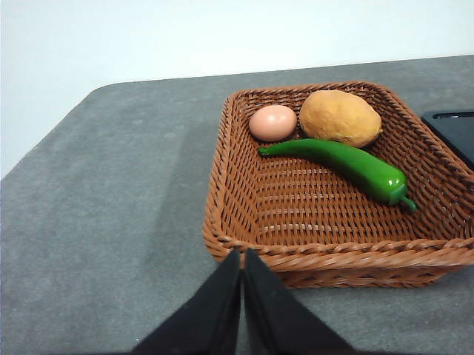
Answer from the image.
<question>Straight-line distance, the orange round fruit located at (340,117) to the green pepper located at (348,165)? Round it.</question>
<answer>approx. 6 cm</answer>
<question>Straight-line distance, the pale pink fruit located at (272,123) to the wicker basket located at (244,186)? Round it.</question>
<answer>approx. 11 cm</answer>
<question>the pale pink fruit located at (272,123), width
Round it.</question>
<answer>approx. 6 cm</answer>
